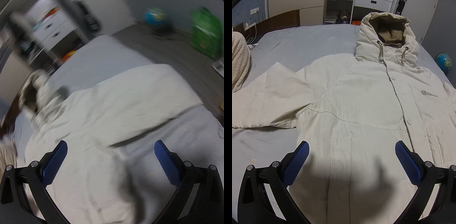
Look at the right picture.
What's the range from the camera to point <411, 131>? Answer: approximately 7.8 in
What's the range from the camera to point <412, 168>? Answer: approximately 2.5 in
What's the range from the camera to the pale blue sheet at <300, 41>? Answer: approximately 18.7 in
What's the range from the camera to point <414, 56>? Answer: approximately 11.7 in
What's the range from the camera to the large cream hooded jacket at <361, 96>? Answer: approximately 9.5 in
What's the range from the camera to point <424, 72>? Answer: approximately 12.5 in
